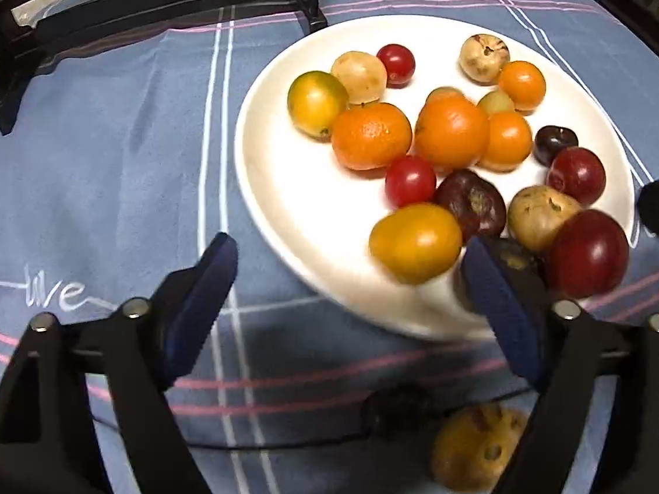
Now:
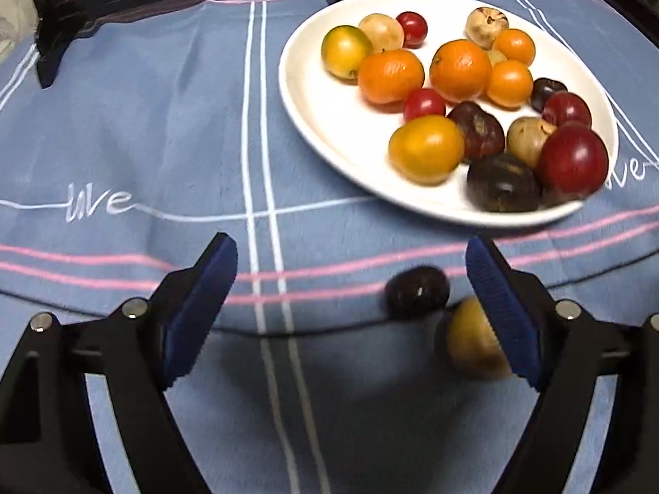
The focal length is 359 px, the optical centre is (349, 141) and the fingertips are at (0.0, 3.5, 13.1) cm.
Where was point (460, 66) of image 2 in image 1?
[452, 130]
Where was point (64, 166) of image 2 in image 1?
[20, 240]
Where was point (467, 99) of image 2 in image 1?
[461, 167]
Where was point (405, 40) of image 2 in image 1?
[388, 81]
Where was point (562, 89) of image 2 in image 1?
[572, 140]
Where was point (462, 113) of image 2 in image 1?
[456, 186]
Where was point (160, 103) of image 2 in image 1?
[114, 165]
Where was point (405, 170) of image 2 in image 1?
[390, 271]
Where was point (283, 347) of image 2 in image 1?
[255, 459]
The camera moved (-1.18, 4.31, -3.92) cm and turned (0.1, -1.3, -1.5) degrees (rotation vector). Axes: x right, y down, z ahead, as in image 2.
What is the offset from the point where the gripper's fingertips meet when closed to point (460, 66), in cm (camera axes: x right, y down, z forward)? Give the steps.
In image 1: (452, 130)
Lens distortion: small
Without the rotation = (452, 130) rotated by (-0.1, 1.3, 1.5) degrees = (461, 133)
Disparity in y = 133 - 66 = 67 px
Pixels from centre = 133 - 141 = -8 px
Depth = (focal length * move down - pixels from centre * move ahead) / disparity = (359 * 4.31 - (-8) * (-3.92)) / 67 = (1547.29 - 31.36) / 67 = 1515.93 / 67 = 22.6 cm
Right of the camera: about 7.4 cm
Down from the camera: about -5.0 cm
From the fingertips = (right, down, depth) - fingertips = (7.4, -5.0, 22.6) - (0.0, 3.5, 13.1) = (7.4, -8.5, 9.5) cm
If I closed now, would that point be between the fingertips? no
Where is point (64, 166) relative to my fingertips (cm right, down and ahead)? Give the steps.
In image 1: (20, 240)
Lens distortion: too large to triangulate
Estimated depth: about 20.5 cm
Right of the camera: about -21.3 cm
Down from the camera: about 1.9 cm
From the fingertips = (right, down, depth) - fingertips = (-21.3, 1.9, 20.5) - (0.0, 3.5, 13.1) = (-21.3, -1.6, 7.4) cm
If I closed now, would that point be between the fingertips? no
